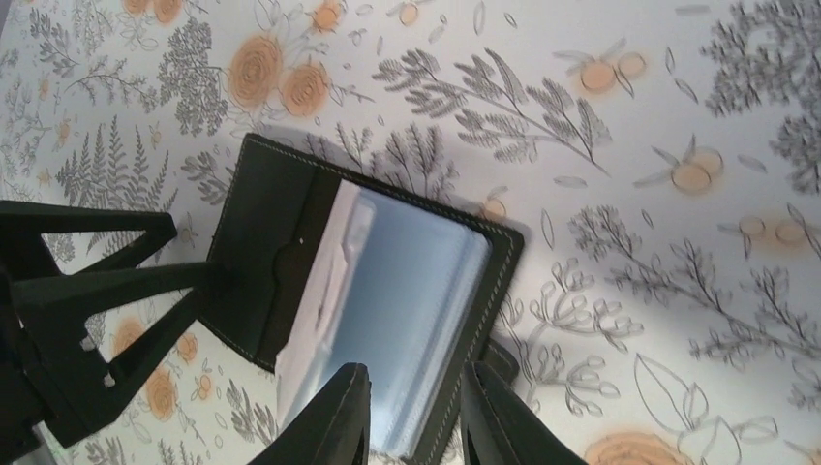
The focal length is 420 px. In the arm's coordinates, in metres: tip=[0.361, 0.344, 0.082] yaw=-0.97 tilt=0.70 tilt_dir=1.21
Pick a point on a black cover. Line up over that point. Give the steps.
Black cover: at (281, 198)
Going straight down, the gripper lands at: (504, 344)
Gap right in the picture ~ -0.101 m
Gap up in the picture ~ 0.063 m
Picture right, in the arm's axes = (cos(yaw), sin(yaw)) = (cos(-0.97), sin(-0.97)) = (0.565, -0.825)
Picture up, in the arm's axes = (-sin(yaw), cos(yaw)) = (0.825, 0.565)
Move = gap right * picture right + gap up * picture up = -0.101 * (0.565, -0.825) + 0.063 * (0.825, 0.565) = (-0.005, 0.119) m
New position = tip + move = (0.361, 0.344) + (-0.005, 0.119) = (0.356, 0.463) m
Length of the move = sqrt((-0.005)**2 + 0.119**2) = 0.119 m
Lined up to begin with (within 0.02 m)? 0.119 >= 0.02, so no
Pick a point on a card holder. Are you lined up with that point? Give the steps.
Card holder: at (275, 225)
Going straight down, the gripper lands at: (504, 344)
Gap right in the picture ~ -0.106 m
Gap up in the picture ~ 0.051 m
Picture right, in the arm's axes = (cos(yaw), sin(yaw)) = (cos(-0.97), sin(-0.97)) = (0.565, -0.825)
Picture up, in the arm's axes = (-sin(yaw), cos(yaw)) = (0.825, 0.565)
Move = gap right * picture right + gap up * picture up = -0.106 * (0.565, -0.825) + 0.051 * (0.825, 0.565) = (-0.018, 0.116) m
New position = tip + move = (0.361, 0.344) + (-0.018, 0.116) = (0.343, 0.460) m
Length of the move = sqrt((-0.018)**2 + 0.116**2) = 0.117 m
Lined up (within 0.02 m)? 0.117 >= 0.02, so no
